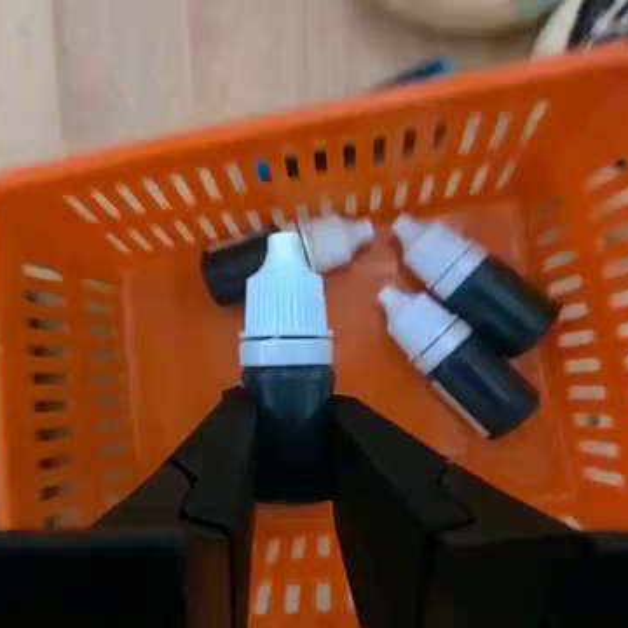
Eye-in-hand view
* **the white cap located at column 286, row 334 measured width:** 1.4 centimetres
